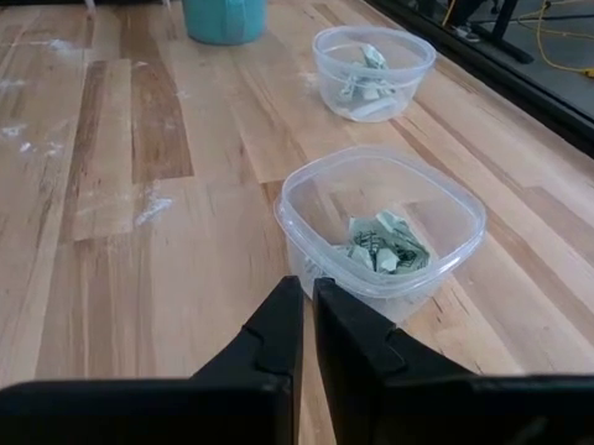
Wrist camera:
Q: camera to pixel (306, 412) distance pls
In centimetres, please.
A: 17.2 cm
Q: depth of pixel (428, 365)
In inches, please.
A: 2.4 in
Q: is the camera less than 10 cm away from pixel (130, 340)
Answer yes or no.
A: no
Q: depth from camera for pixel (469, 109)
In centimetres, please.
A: 39.3 cm
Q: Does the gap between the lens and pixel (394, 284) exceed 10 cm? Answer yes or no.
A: yes
